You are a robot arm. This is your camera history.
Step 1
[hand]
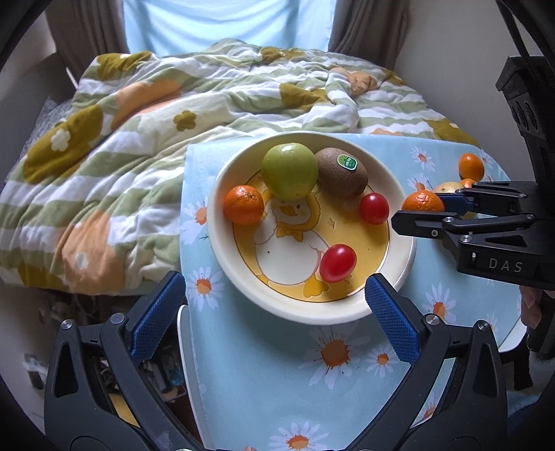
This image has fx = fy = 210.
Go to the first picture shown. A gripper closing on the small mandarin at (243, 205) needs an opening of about 36 millimetres.
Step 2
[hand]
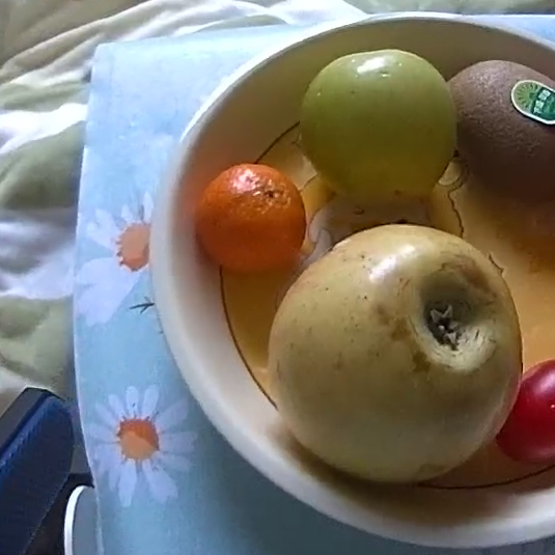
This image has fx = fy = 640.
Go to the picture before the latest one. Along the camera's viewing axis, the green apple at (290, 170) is 184 millimetres out.
